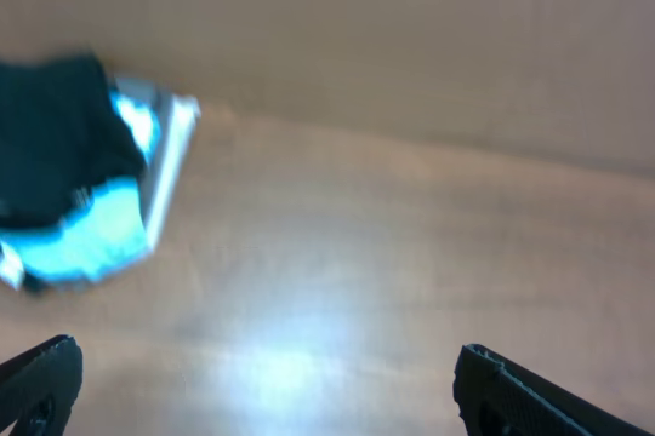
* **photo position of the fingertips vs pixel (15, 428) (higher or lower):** higher
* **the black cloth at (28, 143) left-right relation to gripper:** left
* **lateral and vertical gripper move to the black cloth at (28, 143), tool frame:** left by 247 mm, then down by 34 mm
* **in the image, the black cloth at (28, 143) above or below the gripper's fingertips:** above
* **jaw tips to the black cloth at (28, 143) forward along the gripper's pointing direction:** 320 mm
